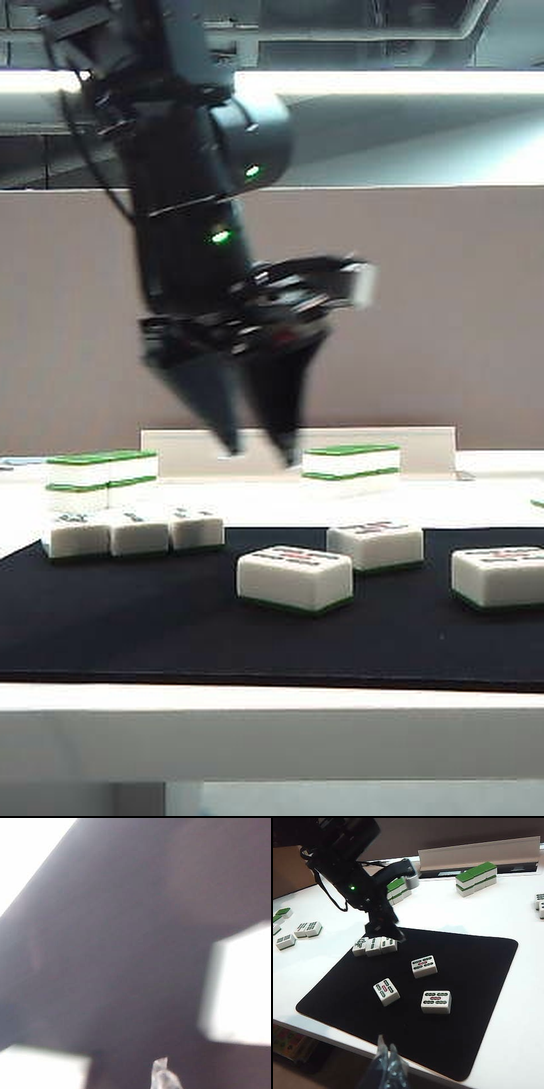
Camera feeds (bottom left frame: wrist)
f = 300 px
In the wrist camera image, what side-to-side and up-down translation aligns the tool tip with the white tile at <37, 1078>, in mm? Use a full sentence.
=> For a straight-on approach to the white tile at <37, 1078>, shift the end effector 22mm to the left and 56mm down.
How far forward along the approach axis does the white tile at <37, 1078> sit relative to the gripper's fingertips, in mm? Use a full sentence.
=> Measured along the approach axis, the fingertips are short of the white tile at <37, 1078> by 45mm.
